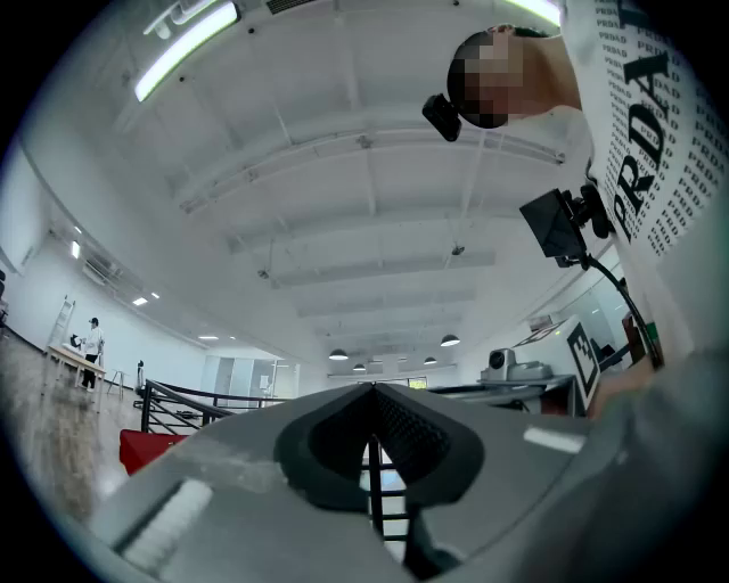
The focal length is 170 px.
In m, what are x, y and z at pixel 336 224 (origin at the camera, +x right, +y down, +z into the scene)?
(-0.443, -1.034, 2.518)

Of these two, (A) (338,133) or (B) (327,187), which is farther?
(B) (327,187)

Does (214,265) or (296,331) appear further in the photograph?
(296,331)

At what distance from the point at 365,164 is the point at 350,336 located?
5392mm

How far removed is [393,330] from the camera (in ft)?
18.389

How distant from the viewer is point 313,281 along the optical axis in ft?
11.993

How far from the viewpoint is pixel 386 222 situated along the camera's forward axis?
2435mm

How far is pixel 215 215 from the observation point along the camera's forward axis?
2.098 metres

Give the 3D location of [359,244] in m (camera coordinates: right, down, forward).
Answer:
(-0.108, -0.861, 3.025)

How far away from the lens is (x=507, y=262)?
3.060 m

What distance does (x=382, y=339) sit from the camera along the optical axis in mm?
6272

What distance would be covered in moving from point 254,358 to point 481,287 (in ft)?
25.453

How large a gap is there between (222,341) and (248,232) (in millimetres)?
5471

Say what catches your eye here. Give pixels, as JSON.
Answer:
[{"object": "red table", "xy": [141, 445]}]

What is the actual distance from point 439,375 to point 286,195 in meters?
7.465

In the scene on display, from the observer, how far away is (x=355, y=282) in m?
3.964

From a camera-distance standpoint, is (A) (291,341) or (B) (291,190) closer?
(B) (291,190)

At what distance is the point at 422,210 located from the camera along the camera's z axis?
7.880ft
